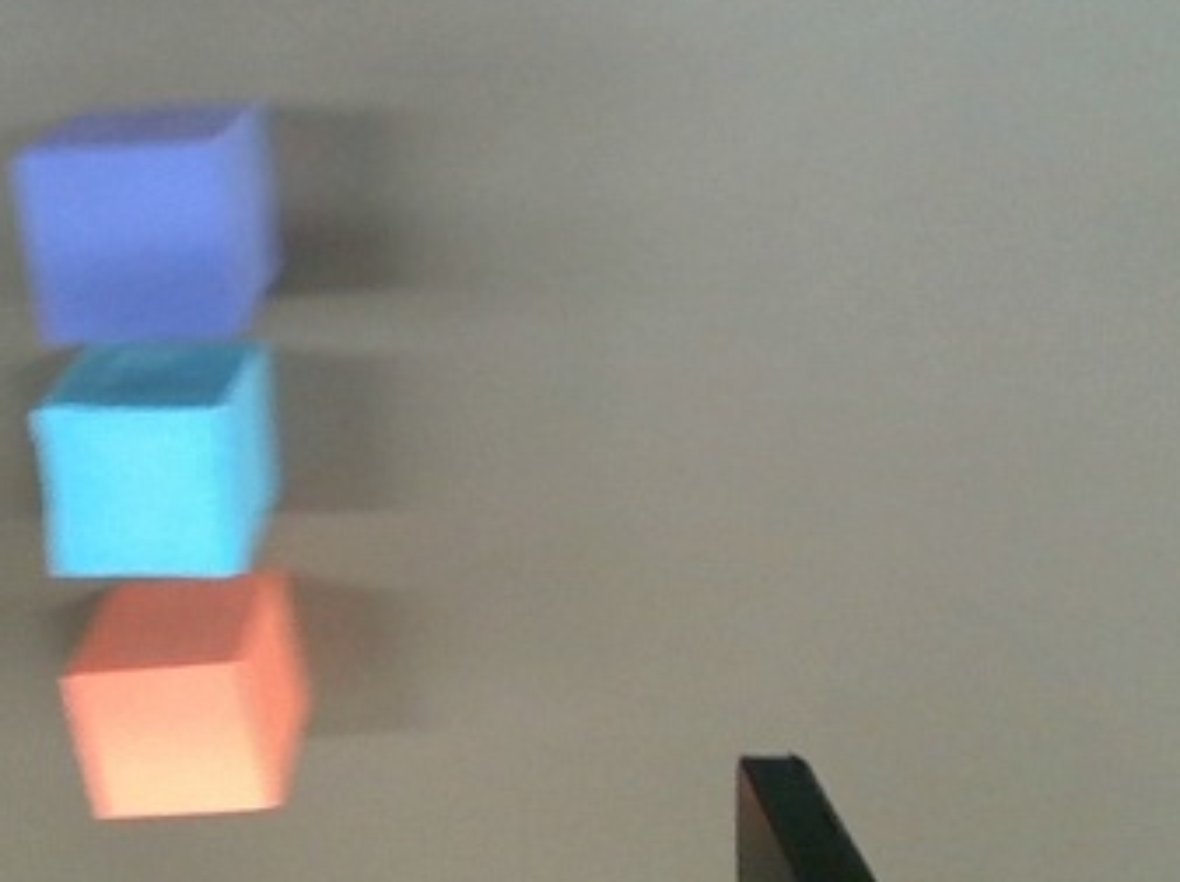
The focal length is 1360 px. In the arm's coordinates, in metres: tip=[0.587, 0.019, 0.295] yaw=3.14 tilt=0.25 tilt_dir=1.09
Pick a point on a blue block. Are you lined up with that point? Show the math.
Blue block: at (159, 456)
Spot straight below the gripper: (490, 169)
Offset right in the image ≈ -0.093 m
Offset up in the image ≈ -0.069 m
Image right, in the arm's axes = (cos(yaw), sin(yaw)) = (cos(3.14), sin(3.14)) = (-1.000, 0.002)
Image up, in the arm's axes = (-sin(yaw), cos(yaw)) = (-0.002, -1.000)
Move = offset right × image right + offset up × image up = -0.093 × (-1.000, 0.002) + (-0.069) × (-0.002, -1.000) = (0.093, 0.069) m
New position = tip + move = (0.587, 0.019) + (0.093, 0.069) = (0.680, 0.088) m
Length of the move = √(0.093² + 0.069²) = 0.116 m
Lined up (within 0.02 m)? 0.116 ≥ 0.02, so no
